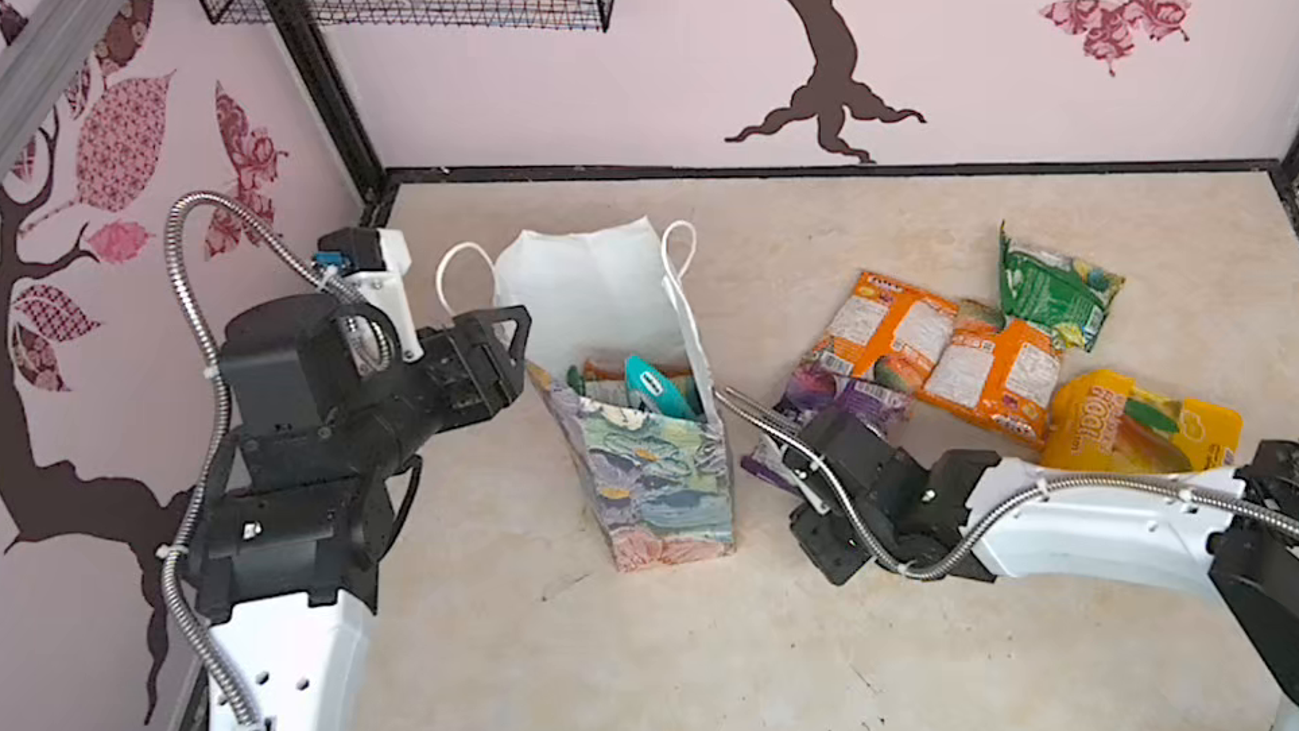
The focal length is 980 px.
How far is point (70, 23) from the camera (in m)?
0.713
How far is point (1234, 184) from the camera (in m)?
1.241
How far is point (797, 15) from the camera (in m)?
1.118
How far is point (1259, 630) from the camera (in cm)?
48.3
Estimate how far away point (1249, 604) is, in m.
0.472
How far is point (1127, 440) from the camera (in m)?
0.926
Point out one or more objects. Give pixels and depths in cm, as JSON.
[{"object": "teal snack bag", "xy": [644, 379], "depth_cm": 81.7}, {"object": "orange chips snack bag", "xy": [594, 381], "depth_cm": 95.2}, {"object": "floral paper bag white handles", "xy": [628, 390], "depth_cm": 82.3}, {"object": "green snack bag", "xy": [1070, 298], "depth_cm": 106.2}]
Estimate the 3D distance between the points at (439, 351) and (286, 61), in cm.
62.8
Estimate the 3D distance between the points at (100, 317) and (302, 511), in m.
0.440
